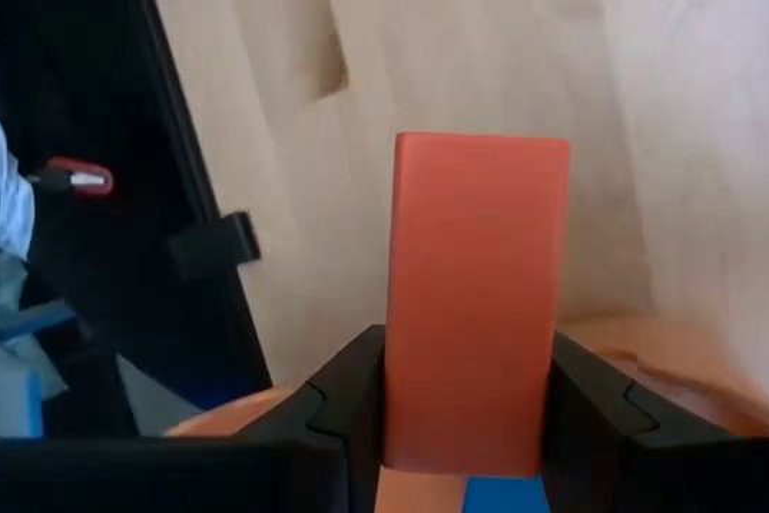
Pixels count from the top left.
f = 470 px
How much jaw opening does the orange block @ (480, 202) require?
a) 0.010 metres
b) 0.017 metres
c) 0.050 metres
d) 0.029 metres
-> d
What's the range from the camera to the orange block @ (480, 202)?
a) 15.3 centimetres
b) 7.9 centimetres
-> b
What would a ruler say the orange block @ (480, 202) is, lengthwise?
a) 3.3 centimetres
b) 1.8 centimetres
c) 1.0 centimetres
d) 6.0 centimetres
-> d
